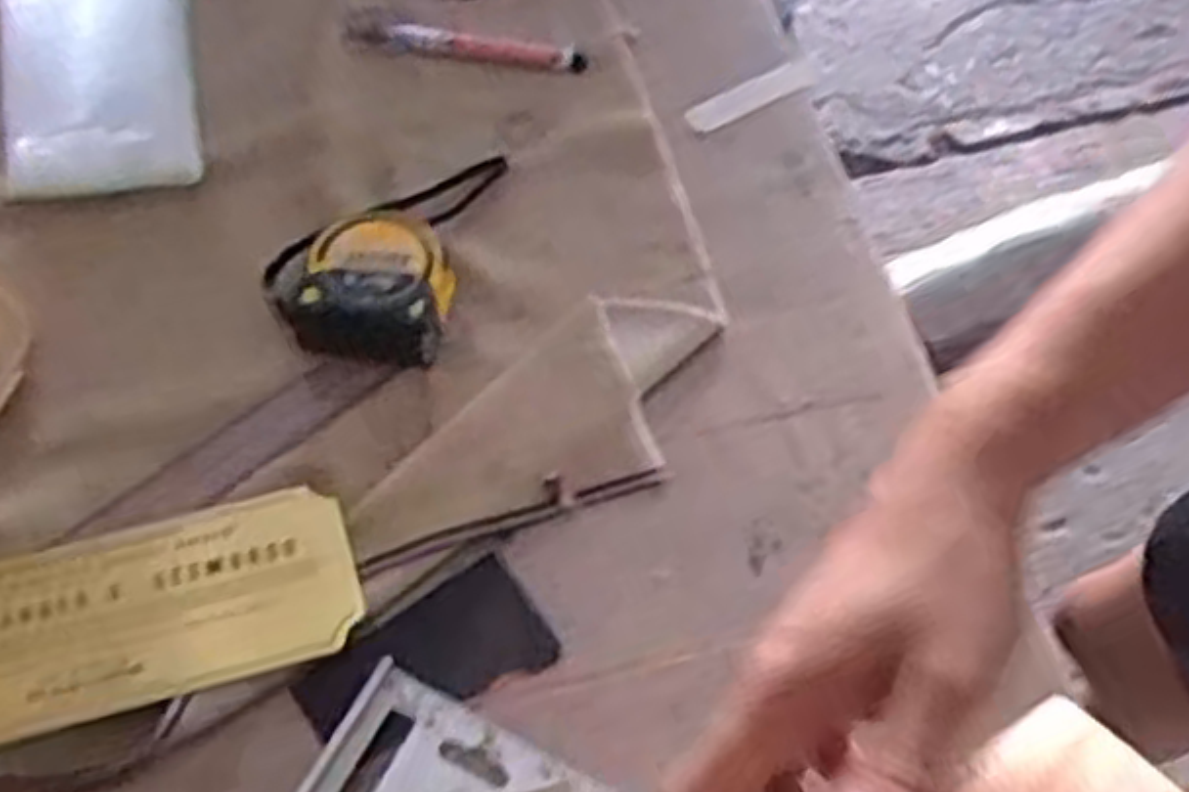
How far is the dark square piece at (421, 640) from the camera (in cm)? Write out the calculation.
Endpoints: (317, 740), (533, 602)
Real size ≈ 10.6 cm
Apparent size = √((533 - 317)² + (740 - 602)²) = 256 px
Focal length ≈ 1330 px
Depth = focal length · real size / apparent size = 1330 · 10.6 / 256 = 55.1 cm
